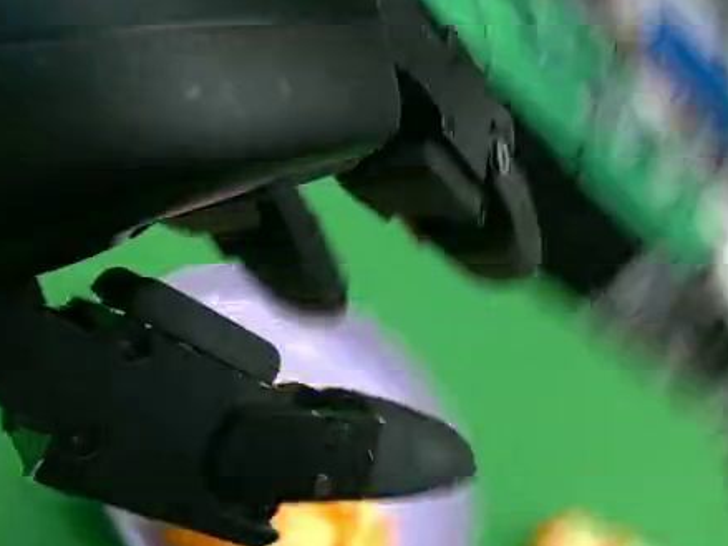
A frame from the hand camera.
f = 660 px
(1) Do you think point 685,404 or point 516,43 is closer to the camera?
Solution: point 685,404
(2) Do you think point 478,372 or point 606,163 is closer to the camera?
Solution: point 478,372
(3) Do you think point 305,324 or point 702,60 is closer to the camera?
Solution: point 305,324
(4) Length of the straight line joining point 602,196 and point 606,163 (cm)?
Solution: roughly 4.5 centimeters
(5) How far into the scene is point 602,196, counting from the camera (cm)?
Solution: roughly 87.9 centimeters
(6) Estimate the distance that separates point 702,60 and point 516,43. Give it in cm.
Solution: roughly 30.1 centimeters
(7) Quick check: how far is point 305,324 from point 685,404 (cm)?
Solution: roughly 40.9 centimeters
